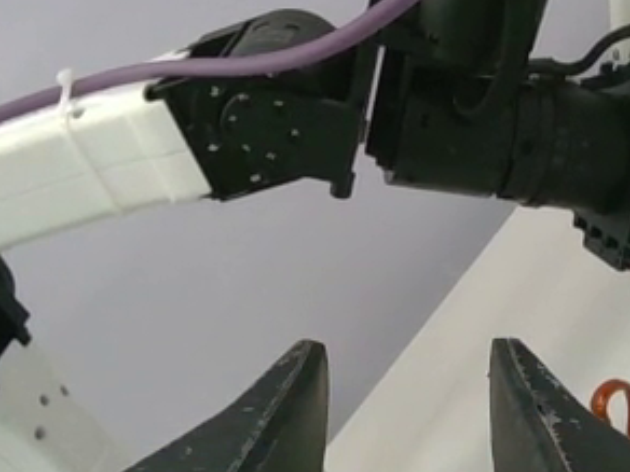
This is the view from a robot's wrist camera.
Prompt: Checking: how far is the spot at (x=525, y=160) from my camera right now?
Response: 34.8 centimetres

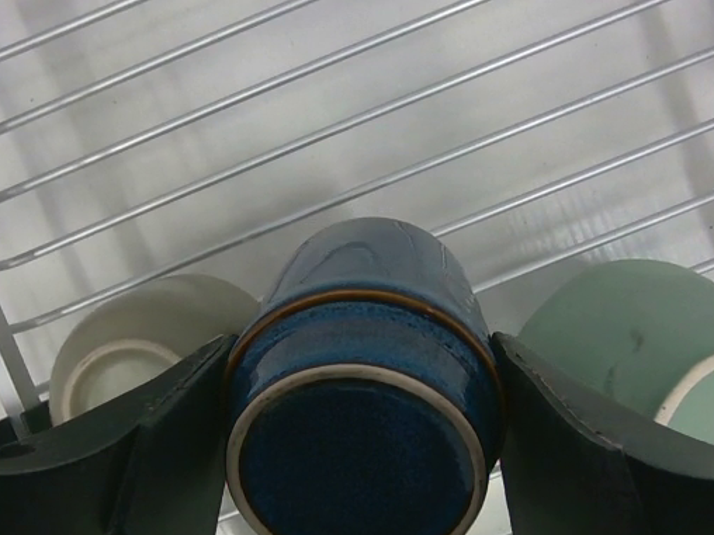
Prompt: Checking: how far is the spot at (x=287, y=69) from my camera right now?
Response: 23.9 centimetres

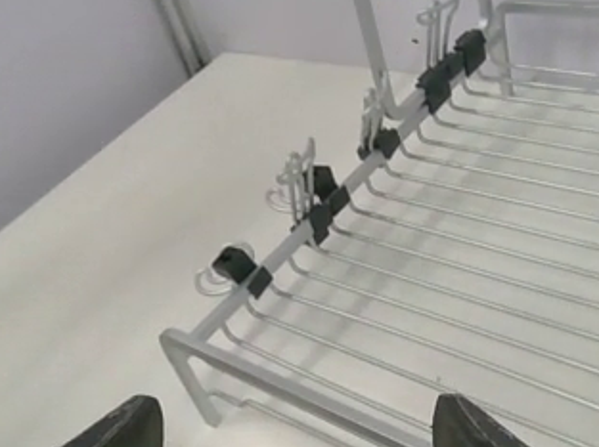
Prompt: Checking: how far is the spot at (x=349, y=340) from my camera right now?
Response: 52.7 centimetres

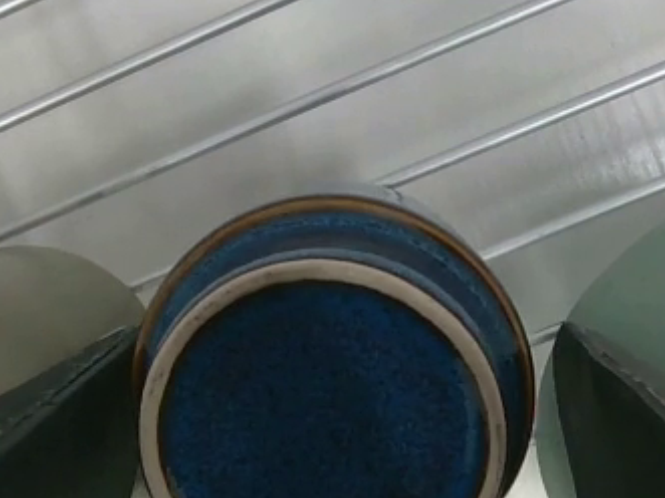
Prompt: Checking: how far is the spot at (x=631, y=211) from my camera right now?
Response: 22.1 centimetres

